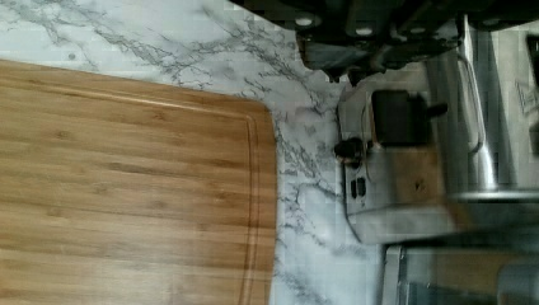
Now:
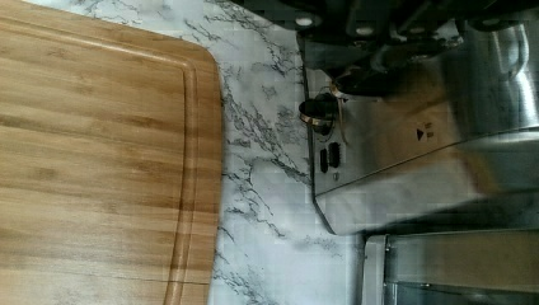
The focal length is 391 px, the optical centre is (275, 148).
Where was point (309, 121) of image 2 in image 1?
[342, 160]
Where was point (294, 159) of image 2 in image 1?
[330, 183]
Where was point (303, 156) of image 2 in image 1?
[337, 181]
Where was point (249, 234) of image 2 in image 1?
[298, 243]
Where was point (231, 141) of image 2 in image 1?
[283, 172]
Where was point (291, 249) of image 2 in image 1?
[330, 254]
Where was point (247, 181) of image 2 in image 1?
[295, 202]
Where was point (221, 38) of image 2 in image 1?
[272, 90]
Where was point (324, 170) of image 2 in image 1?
[354, 197]
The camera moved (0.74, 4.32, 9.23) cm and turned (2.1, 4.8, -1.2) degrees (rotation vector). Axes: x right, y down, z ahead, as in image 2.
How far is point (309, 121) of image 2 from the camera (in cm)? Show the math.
Same point in image 1: (342, 160)
Lens distortion: small
Corrected for the turn = (342, 160) rotated by (-2.1, -4.8, 1.2) degrees = (308, 175)
Parallax in y = 175 - 121 = 54 px
Pixels from centre = 175 - 148 = 27 px
Depth = (focal length × move down - pixels from centre × move ahead) / parallax = (391 × 4.32 - 27 × 9.23) / 54 = (1689.12 - 249.21) / 54 = 1439.91 / 54 = 26.7 cm
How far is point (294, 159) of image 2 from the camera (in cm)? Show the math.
Same point in image 1: (330, 183)
Lens distortion: small
Corrected for the turn = (330, 183) rotated by (-2.1, -4.8, 1.2) degrees = (296, 198)
Parallax in y = 198 - 159 = 39 px
Pixels from centre = 198 - 148 = 50 px
Depth = (focal length × move down - pixels from centre × move ahead) / parallax = (391 × 4.32 - 50 × 9.23) / 39 = (1689.12 - 461.5) / 39 = 1227.62 / 39 = 31.5 cm
